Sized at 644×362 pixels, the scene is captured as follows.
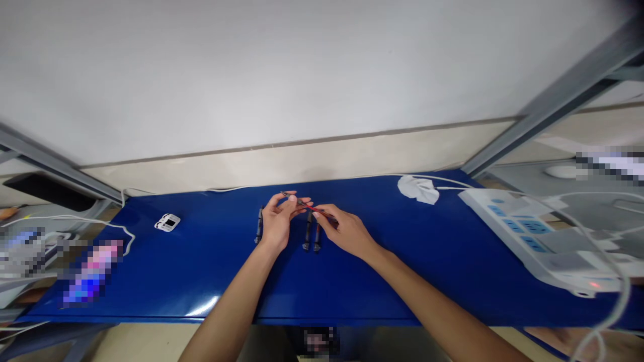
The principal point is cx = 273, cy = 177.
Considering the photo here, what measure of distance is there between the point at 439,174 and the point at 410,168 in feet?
0.350

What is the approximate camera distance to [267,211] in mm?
363

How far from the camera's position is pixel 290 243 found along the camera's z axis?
371mm

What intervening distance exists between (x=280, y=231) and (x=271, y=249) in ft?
0.149

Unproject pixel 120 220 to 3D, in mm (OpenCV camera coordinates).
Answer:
(-518, 195, 545)

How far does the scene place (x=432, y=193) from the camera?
0.385m

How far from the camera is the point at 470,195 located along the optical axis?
1.263 feet

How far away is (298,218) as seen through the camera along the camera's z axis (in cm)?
41.5

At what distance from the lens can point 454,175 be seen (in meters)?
0.489

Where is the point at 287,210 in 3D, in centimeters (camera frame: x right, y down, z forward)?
(3.1, 9.2, 34.1)

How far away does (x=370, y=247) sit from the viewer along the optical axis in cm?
29.2

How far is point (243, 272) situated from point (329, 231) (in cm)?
19.3

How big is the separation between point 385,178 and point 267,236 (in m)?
0.415

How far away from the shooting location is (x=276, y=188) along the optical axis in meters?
0.534

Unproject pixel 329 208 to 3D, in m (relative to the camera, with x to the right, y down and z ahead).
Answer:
(0.120, 0.088, 0.343)

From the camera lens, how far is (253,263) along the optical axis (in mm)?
301
